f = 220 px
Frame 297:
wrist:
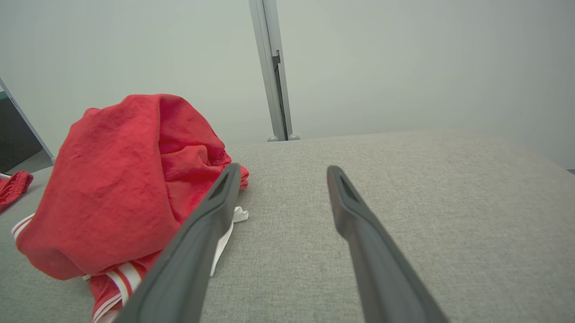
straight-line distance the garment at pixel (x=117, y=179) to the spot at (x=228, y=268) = 116mm.
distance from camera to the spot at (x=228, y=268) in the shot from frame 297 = 195mm.
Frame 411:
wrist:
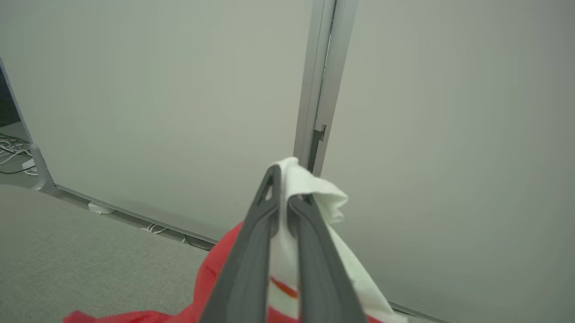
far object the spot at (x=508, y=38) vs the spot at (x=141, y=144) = The spot at (x=141, y=144).
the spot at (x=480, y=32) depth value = 305mm.
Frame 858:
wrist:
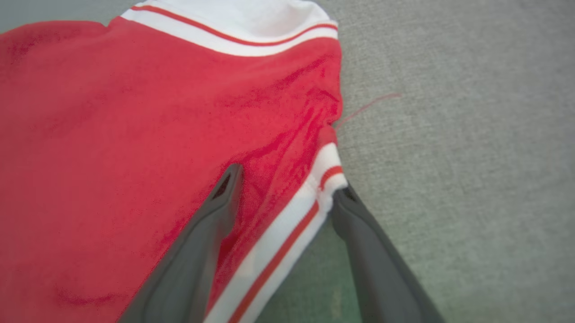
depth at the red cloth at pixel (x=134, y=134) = 115mm.
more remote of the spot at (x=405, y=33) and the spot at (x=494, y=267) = The spot at (x=405, y=33).
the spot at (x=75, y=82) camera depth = 127mm.
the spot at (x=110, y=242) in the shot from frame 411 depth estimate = 347mm.
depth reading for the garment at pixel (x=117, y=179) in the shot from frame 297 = 159mm.
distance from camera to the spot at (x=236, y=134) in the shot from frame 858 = 110mm.
